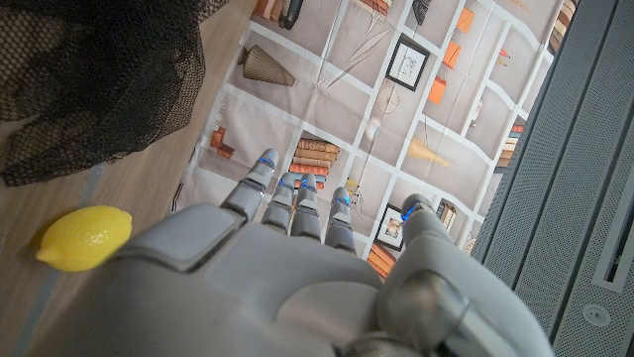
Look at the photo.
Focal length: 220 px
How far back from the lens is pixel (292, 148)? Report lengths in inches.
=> 22.1 in
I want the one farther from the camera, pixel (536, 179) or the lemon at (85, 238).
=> Pixel (536, 179)
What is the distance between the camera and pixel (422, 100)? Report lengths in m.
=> 0.619 m
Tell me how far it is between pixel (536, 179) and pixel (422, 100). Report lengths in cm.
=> 116.4 cm
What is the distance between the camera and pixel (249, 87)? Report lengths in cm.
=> 52.6 cm
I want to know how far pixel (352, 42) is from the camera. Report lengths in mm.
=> 564 mm
